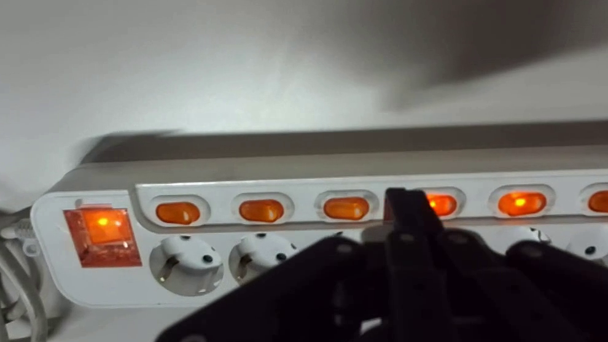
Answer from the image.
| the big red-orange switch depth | 9.2 inches |
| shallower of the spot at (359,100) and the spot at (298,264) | the spot at (298,264) |
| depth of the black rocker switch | not visible |
